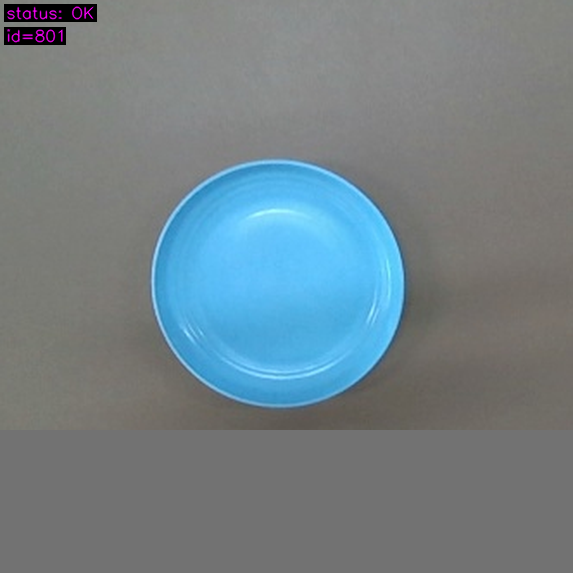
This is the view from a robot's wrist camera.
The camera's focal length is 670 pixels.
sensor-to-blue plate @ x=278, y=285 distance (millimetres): 544
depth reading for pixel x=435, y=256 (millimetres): 538
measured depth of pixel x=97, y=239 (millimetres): 556
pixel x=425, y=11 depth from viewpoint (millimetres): 523
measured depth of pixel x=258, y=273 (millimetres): 544
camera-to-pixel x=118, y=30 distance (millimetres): 541
